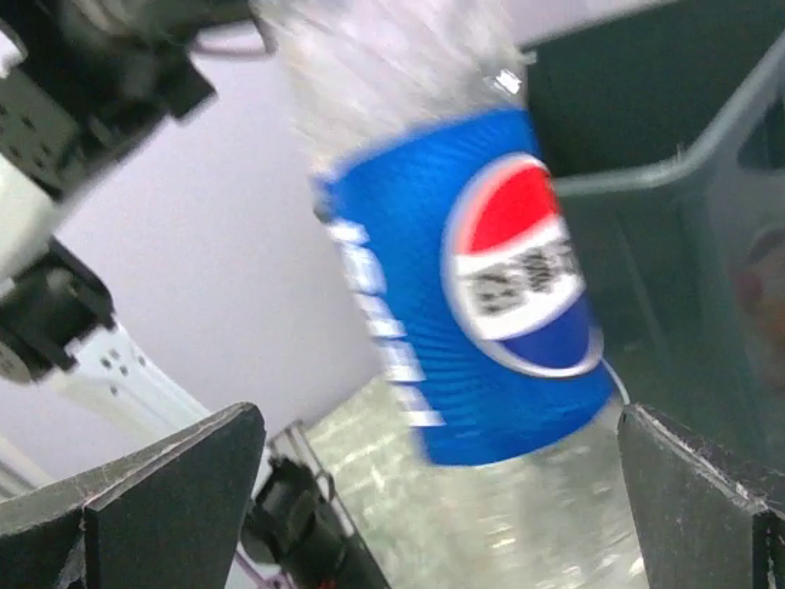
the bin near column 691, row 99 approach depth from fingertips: 38.6 centimeters
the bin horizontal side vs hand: Right
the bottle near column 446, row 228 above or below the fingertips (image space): Above
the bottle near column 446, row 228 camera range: 13.6 centimeters
